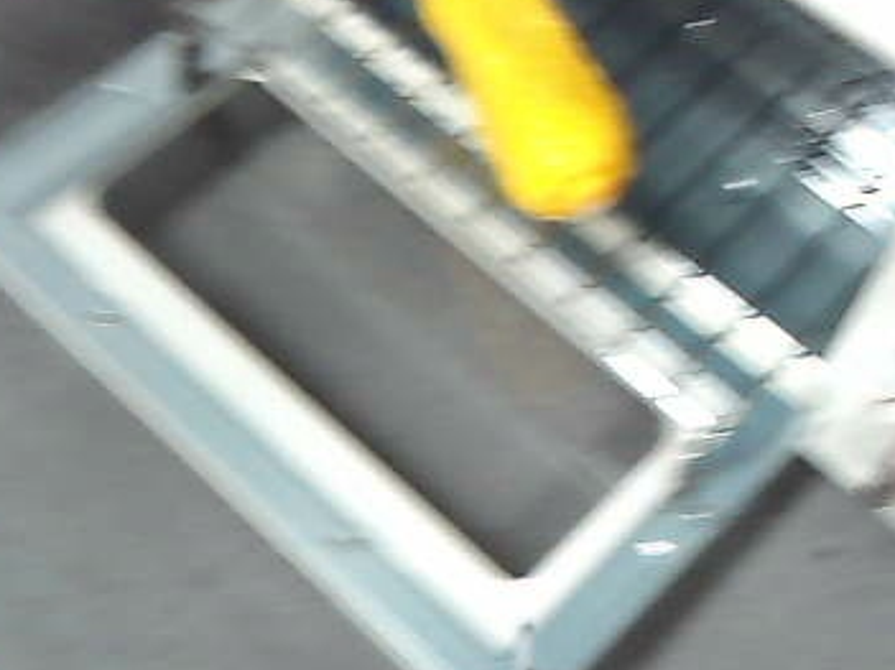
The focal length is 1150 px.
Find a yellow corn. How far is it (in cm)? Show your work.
Pixel: (554, 123)
Endpoints: (458, 77), (571, 24)
Span in the image = √((571 - 458)² + (77 - 24)²) = 125 px
Actual span ≈ 4.2 cm
Depth = focal length × actual span / span in the image = 1150 × 4.2 / 125 = 38.6 cm
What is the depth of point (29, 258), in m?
0.408
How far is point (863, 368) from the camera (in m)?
0.355
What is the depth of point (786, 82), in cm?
46.0
